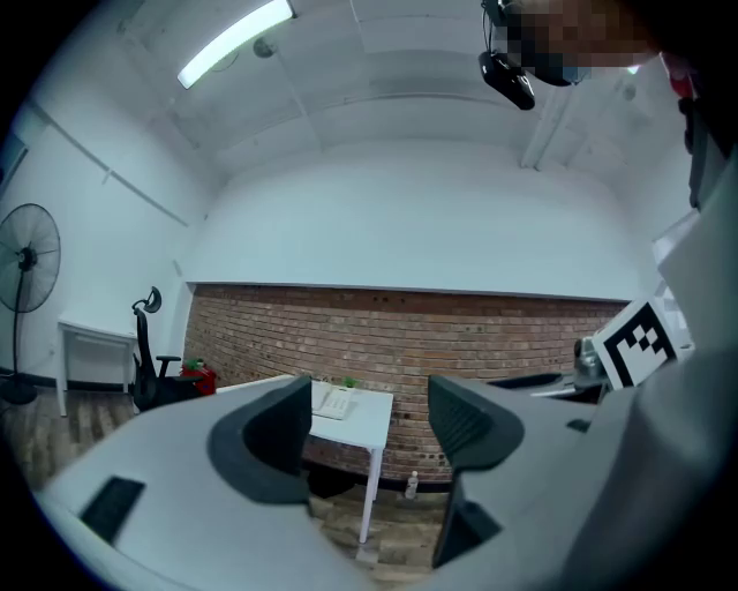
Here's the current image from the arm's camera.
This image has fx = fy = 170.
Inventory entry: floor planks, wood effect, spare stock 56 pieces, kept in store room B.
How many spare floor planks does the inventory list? 56 pieces
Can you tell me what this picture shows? It is a wide fisheye view of a room with a partly brick wall, white tables, an office chair and a standing fan, with two dark gripper fingers in the foreground.
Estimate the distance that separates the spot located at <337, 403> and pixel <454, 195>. about 153.2 cm
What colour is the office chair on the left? The office chair is black.
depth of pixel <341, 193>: about 132.6 cm
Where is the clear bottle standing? The bottle is standing on the floor next to the brick wall.
